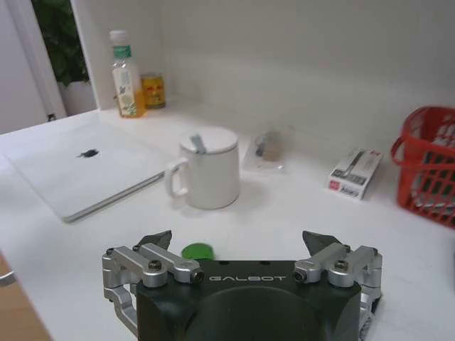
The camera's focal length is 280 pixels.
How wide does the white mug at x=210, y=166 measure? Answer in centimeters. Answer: 10.4
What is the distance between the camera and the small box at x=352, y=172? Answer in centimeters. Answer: 45.7
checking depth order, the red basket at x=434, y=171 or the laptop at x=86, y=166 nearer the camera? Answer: red basket
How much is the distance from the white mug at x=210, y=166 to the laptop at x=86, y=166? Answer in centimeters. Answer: 26.2
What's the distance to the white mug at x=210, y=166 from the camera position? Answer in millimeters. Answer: 378
